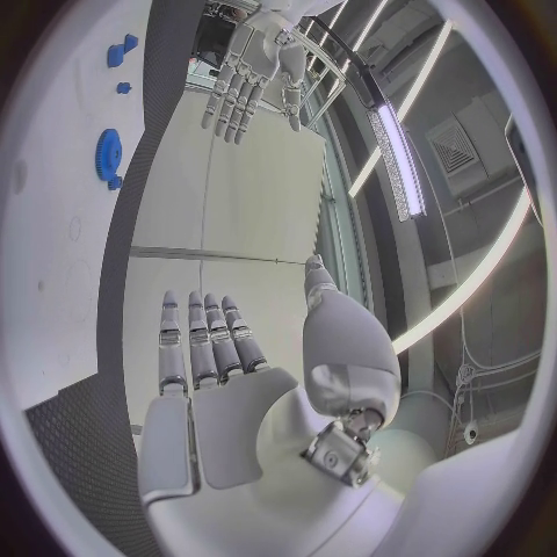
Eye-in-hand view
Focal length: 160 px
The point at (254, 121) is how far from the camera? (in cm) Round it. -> 84 cm
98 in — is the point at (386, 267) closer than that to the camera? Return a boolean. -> True
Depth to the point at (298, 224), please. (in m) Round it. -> 1.17 m
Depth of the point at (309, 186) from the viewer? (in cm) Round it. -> 112 cm
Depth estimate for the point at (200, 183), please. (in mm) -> 830 mm
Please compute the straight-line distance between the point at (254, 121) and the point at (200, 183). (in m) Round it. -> 0.49 m
